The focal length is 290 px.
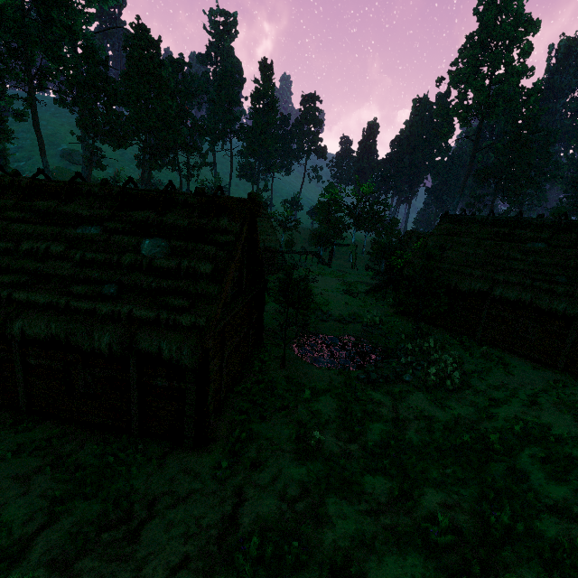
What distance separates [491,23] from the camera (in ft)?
181

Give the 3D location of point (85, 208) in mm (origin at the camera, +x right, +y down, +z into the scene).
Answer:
(-7730, -3068, 10969)

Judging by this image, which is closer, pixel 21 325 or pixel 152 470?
pixel 152 470

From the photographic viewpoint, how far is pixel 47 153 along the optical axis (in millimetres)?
71125

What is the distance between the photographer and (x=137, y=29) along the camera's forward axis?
1652 inches

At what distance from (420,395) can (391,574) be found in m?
9.12

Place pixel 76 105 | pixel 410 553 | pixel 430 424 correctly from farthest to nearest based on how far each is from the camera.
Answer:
pixel 76 105 > pixel 430 424 > pixel 410 553

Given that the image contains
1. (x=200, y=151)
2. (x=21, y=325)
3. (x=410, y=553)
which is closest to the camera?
(x=410, y=553)

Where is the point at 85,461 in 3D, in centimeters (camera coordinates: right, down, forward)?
(-573, 486, 812)

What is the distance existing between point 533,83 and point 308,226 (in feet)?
170

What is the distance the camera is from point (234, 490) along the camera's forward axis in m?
7.53

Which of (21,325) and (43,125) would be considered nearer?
(21,325)

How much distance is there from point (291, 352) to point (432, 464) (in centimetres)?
900

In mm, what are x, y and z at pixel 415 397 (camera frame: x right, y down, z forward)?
(5759, 4939, 13117)

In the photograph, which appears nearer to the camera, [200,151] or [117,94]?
[117,94]

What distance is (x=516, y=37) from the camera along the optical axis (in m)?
53.9

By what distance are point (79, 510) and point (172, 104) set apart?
57.2 m

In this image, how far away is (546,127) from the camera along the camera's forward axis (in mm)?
60469

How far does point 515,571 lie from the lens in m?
5.24

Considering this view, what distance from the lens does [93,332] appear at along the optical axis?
330 inches

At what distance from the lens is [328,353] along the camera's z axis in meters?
18.5

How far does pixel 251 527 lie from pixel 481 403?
11194mm

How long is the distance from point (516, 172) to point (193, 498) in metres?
75.9
